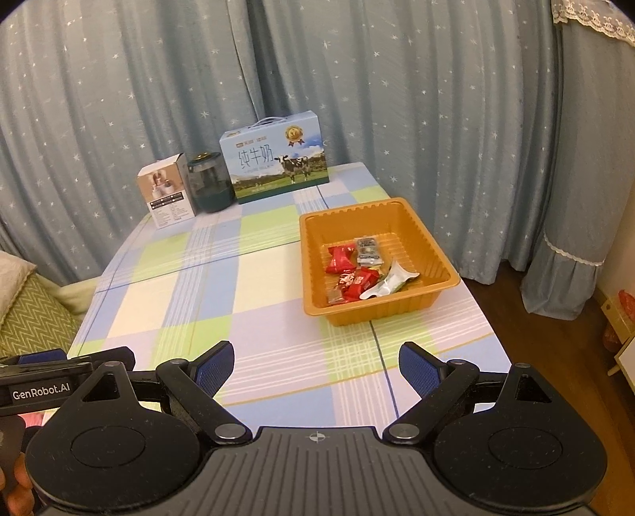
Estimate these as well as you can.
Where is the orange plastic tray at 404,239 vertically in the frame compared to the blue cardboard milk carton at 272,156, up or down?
Down.
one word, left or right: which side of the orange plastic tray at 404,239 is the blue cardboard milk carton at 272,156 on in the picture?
Left.
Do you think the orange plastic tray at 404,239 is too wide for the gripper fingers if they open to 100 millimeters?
Yes.
